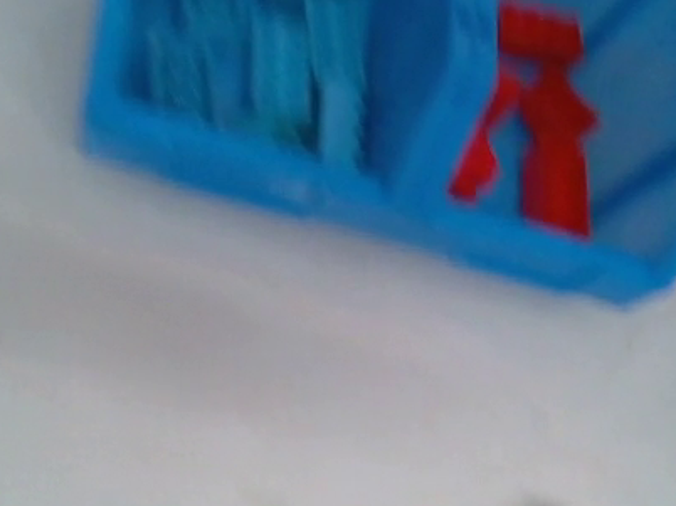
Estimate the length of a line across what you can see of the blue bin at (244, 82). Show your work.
Physical size ≈ 16.6 cm
Edges: (89, 82), (493, 82)
Size in the image = 493 - 89 = 404 px
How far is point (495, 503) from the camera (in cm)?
33.3
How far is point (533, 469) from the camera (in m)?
0.346
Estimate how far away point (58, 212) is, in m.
0.316
